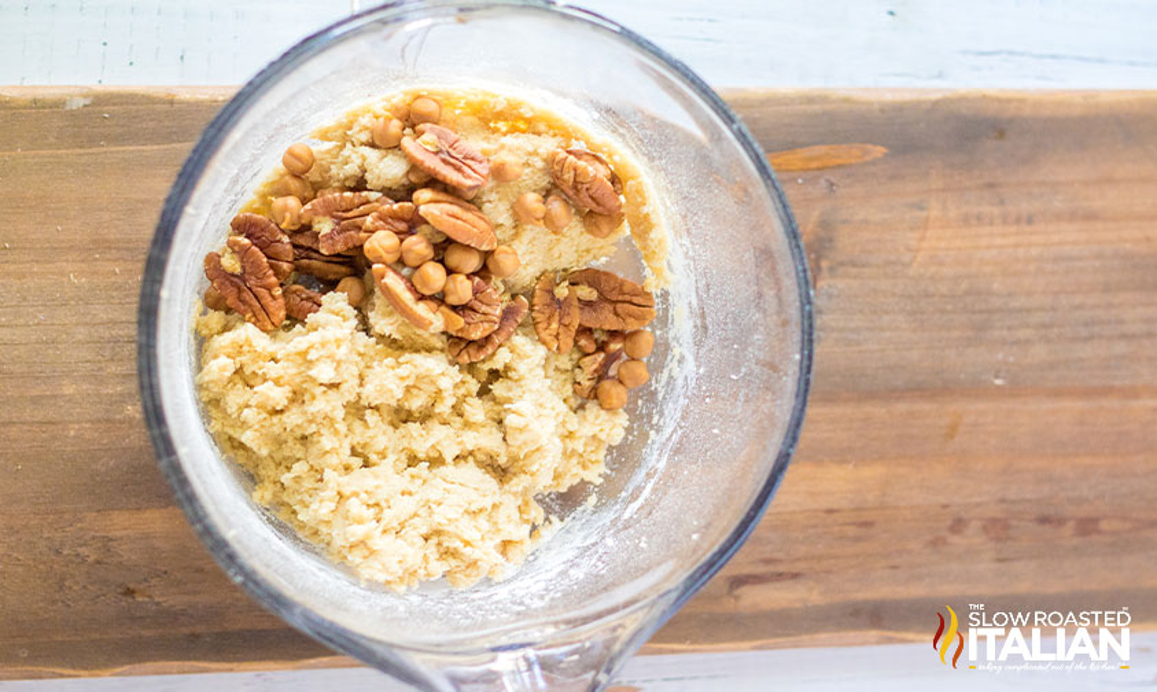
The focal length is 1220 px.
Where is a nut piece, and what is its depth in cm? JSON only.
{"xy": [247, 283], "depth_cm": 36.4}
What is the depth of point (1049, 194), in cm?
45.3
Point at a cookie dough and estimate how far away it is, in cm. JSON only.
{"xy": [401, 389], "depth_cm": 36.4}
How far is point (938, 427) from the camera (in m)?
0.450
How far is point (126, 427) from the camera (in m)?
0.408
